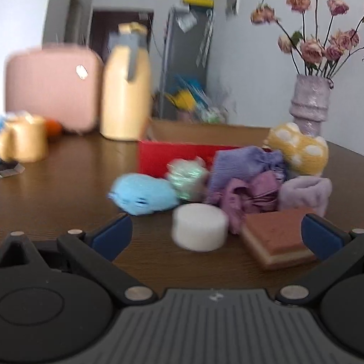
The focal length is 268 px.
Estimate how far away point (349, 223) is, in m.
0.363
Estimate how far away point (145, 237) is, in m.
0.285
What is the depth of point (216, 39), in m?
2.904
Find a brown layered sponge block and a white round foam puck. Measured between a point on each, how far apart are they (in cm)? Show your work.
Brown layered sponge block: pixel (279, 238), depth ≈ 25.7 cm
White round foam puck: pixel (200, 226), depth ≈ 27.3 cm
Gap across the image ≈ 8.1 cm
Depth gap = 27.3 - 25.7 = 1.6 cm
Total distance = √(gap across the image² + depth gap²) = √(8.1² + 1.6²) = 8.3 cm
